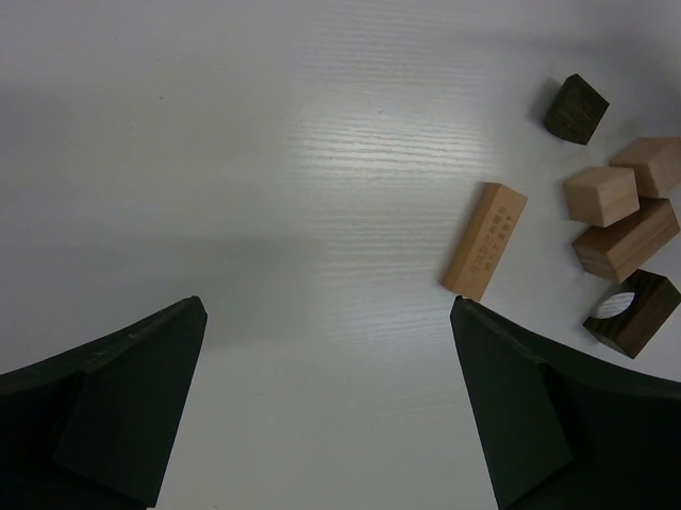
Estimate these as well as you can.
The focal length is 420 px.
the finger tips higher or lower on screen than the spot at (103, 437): Higher.
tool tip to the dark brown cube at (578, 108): 21.6 centimetres.
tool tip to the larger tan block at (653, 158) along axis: 13.8 centimetres.
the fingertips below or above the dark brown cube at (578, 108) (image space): Below.
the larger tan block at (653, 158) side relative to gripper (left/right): Right.
